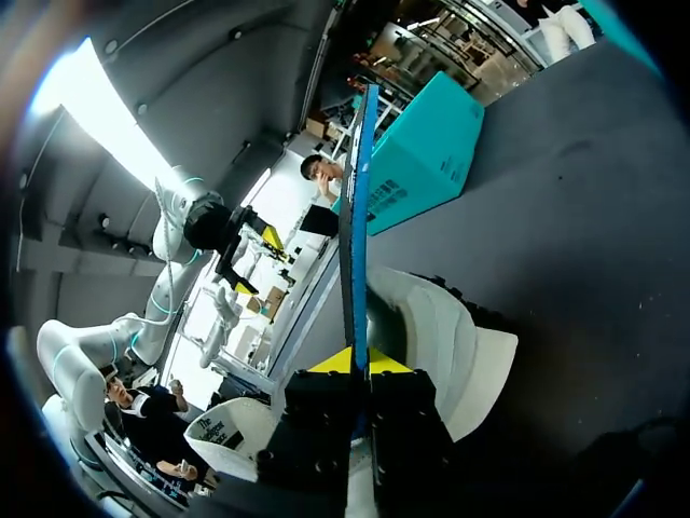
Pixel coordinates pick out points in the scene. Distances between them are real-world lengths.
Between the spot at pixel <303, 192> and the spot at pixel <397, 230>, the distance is 456 centimetres.
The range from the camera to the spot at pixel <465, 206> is 29 centimetres.
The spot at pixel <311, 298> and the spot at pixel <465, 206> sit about 97 centimetres from each other.
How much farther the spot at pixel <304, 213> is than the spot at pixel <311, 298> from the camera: 284 centimetres.
